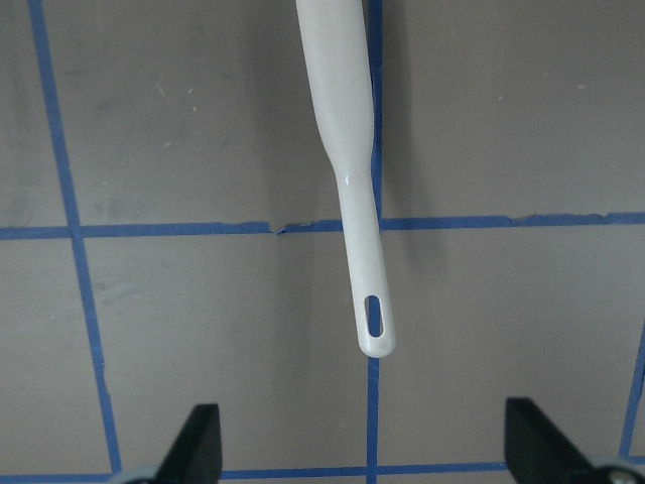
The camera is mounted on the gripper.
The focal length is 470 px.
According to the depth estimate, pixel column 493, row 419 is 424 millimetres from the camera.
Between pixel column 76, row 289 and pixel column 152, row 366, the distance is 90 millimetres.
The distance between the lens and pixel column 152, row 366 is 405 millimetres.
